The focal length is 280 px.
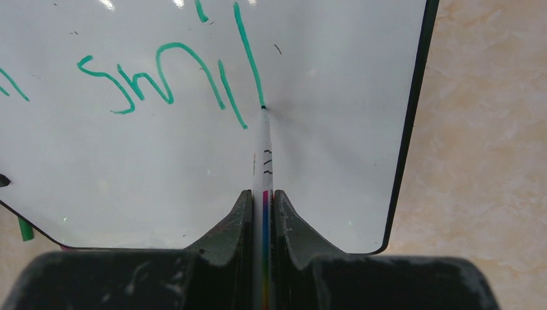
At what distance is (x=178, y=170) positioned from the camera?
23.9cm

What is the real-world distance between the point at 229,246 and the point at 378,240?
0.766 ft

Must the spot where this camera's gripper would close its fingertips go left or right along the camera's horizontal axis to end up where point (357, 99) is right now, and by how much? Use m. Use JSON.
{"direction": "right", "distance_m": 0.054}

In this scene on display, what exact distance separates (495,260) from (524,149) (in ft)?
0.424

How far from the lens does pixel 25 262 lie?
410 millimetres

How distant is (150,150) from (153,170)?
0.088 ft

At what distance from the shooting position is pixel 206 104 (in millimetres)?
184

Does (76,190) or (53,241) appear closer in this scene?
(76,190)

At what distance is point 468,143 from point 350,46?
0.254 meters

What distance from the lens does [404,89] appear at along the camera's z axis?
0.159 metres

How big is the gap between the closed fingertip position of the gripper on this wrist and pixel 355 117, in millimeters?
77

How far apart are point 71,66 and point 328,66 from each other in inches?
6.34

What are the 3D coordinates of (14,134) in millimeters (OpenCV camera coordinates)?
(-216, -19, 230)

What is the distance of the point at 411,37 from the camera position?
0.138m

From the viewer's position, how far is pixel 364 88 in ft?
0.531

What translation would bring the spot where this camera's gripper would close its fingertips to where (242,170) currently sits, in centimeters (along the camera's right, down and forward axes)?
(-2.1, -0.9, 8.0)

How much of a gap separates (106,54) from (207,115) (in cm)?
6.9

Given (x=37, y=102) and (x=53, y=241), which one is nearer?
(x=37, y=102)

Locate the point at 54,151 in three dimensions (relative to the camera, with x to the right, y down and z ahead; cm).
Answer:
(-19.1, -0.5, 23.9)

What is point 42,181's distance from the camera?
0.277 meters

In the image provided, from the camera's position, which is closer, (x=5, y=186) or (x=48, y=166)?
(x=48, y=166)

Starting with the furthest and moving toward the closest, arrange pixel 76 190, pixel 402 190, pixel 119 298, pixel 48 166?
pixel 402 190, pixel 76 190, pixel 48 166, pixel 119 298

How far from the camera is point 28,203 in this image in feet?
1.024

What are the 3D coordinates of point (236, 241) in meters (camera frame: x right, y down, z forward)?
(-0.011, 0.024, 0.079)

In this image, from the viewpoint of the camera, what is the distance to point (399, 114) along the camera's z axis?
17.1cm

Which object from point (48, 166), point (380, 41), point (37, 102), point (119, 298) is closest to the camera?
point (119, 298)

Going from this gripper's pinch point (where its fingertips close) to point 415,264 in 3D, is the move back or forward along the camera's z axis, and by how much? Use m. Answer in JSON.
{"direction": "back", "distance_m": 0.115}
